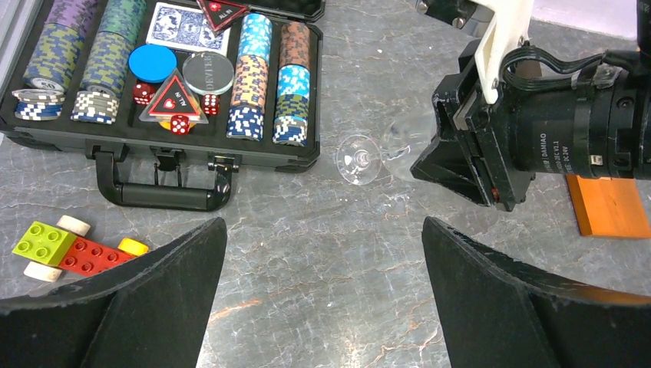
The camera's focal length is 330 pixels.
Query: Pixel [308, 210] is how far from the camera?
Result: Approx. 42.1 centimetres
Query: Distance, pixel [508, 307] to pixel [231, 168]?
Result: Approx. 33.3 centimetres
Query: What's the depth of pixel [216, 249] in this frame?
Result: Approx. 13.6 centimetres
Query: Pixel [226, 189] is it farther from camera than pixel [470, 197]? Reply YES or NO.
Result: YES
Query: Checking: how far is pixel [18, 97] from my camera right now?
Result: Approx. 32.7 centimetres
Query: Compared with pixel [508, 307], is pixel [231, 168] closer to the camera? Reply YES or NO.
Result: NO
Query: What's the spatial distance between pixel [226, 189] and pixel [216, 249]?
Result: Approx. 25.2 centimetres
